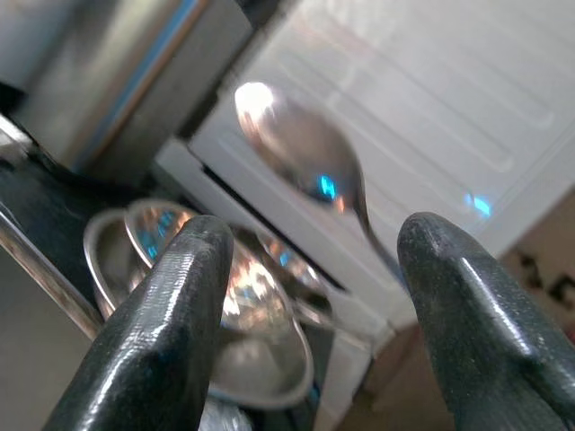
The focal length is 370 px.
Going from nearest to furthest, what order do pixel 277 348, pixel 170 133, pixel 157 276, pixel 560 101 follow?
pixel 157 276 → pixel 277 348 → pixel 170 133 → pixel 560 101

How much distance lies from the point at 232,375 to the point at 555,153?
535mm

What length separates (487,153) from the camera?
526 mm

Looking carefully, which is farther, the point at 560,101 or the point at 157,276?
the point at 560,101

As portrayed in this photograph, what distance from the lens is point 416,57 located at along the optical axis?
0.536m

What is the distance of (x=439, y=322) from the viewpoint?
7.8cm

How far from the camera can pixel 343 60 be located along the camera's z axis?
1.818 feet

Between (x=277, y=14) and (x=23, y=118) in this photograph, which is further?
(x=277, y=14)

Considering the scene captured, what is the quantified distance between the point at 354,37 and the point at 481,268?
56.1cm

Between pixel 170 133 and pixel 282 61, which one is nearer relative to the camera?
pixel 170 133

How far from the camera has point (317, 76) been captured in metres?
0.561

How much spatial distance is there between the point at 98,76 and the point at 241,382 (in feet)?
0.909

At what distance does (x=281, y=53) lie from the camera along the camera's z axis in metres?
0.563

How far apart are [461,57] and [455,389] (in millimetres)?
571

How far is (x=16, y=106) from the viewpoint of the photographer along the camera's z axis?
32.3 centimetres

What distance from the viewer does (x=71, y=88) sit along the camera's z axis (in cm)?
31.2

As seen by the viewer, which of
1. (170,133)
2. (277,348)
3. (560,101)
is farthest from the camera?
(560,101)

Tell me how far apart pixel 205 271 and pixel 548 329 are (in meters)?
0.062

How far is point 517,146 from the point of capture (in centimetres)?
51.7

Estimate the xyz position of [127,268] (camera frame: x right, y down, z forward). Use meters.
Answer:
(-0.102, 0.034, 0.225)

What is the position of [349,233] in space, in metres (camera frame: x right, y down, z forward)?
(0.094, 0.031, 0.568)

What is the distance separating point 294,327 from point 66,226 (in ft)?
0.637

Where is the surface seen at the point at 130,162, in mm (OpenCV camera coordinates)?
(-159, -52, 357)
